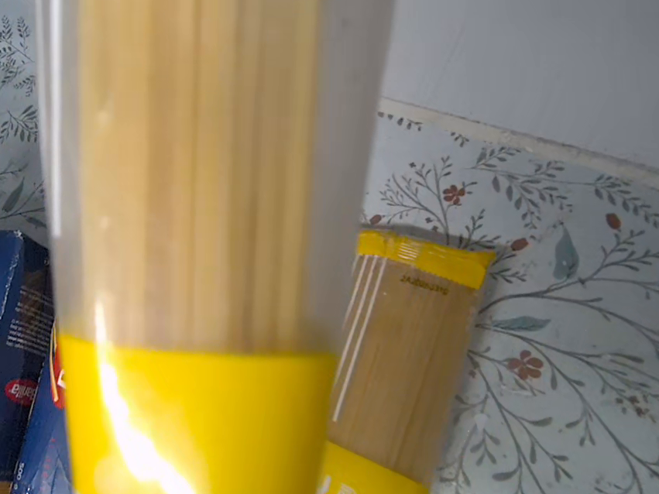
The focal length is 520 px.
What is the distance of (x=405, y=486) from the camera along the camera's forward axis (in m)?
0.299

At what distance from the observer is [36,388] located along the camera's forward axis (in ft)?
1.070

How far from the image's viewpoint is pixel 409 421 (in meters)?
0.309

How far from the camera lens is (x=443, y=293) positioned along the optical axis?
33.0cm

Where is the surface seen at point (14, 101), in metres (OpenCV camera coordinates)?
(-0.317, -0.139, 0.465)

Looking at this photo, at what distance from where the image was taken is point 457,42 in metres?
0.337

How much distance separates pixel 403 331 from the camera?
32.3 cm

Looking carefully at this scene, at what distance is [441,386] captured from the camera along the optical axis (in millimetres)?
317

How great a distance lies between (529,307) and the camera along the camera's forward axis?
0.347 meters

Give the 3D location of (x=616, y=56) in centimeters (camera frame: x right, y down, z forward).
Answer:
(14.4, -9.5, 32.0)

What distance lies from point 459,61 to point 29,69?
0.410 m

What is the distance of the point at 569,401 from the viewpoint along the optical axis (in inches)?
12.93

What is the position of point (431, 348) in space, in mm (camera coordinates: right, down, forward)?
(52, 53, 321)

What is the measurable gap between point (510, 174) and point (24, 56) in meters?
0.465

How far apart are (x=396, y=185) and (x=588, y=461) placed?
179 mm

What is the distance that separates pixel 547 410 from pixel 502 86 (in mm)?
169

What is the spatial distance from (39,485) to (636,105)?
38.9 centimetres

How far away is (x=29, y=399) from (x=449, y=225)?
301mm
